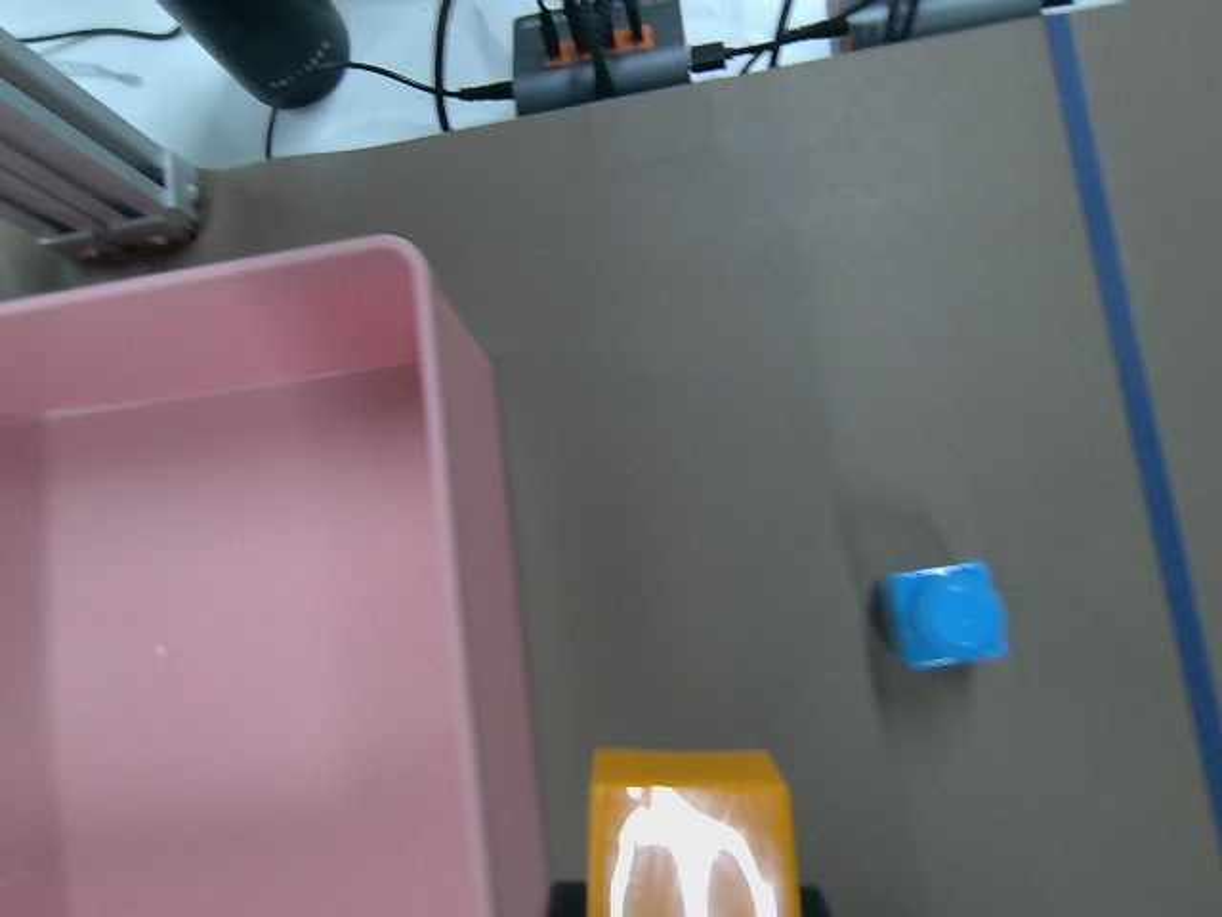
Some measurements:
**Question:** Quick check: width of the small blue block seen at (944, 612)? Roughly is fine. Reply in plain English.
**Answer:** The real-world width of the small blue block seen at (944, 612) is close to 0.03 meters.

